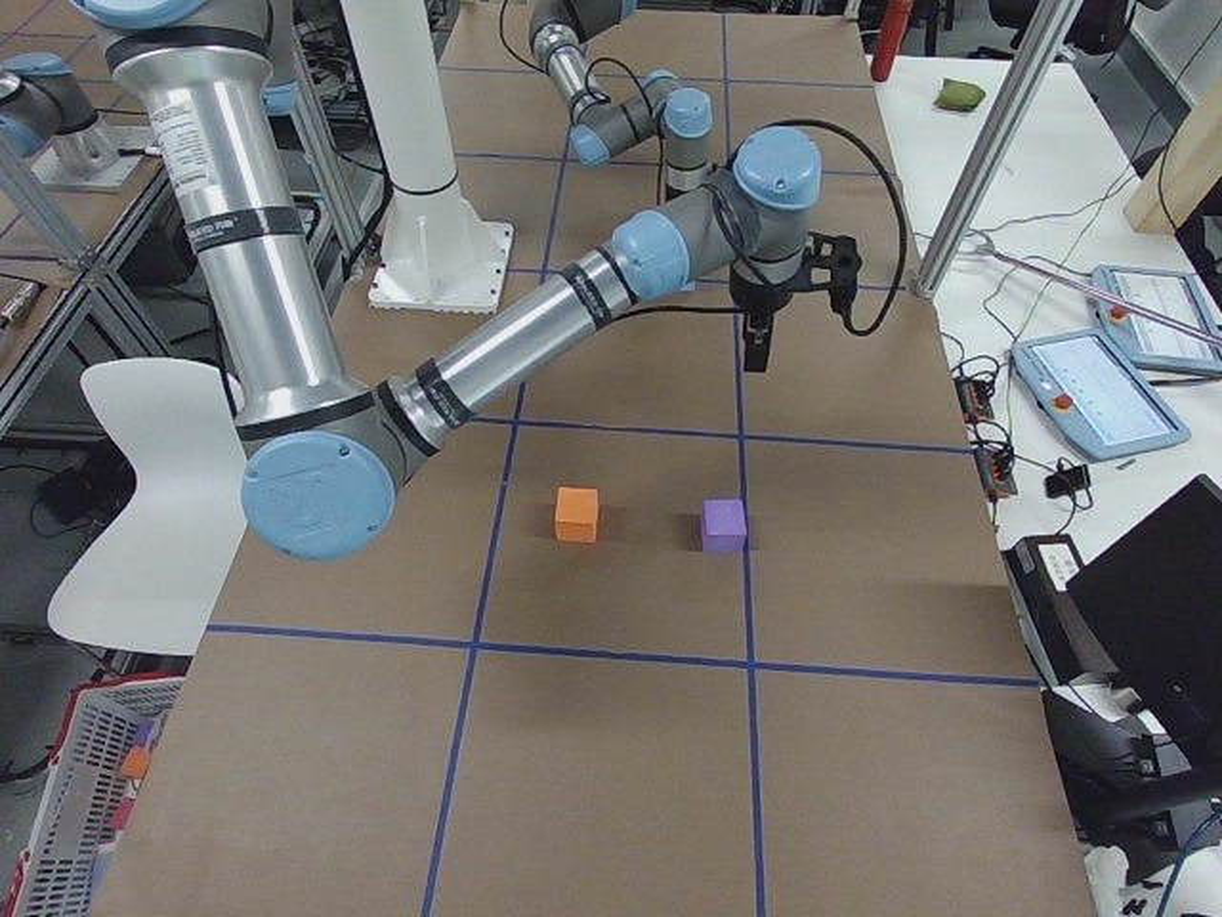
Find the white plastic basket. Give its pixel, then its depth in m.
(113, 725), 1.667 m
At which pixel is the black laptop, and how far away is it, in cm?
(1152, 600), 86.9 cm
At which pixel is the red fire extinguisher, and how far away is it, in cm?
(892, 27), 200.5 cm
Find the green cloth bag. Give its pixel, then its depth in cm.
(955, 94), 201.8 cm
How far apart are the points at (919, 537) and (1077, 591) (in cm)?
21.9
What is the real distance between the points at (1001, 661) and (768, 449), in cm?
46.6
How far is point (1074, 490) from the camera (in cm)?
125.3
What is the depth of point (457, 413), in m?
0.750
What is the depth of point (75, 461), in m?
2.036
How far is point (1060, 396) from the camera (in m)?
1.363
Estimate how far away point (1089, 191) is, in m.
1.802
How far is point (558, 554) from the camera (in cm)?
109.8
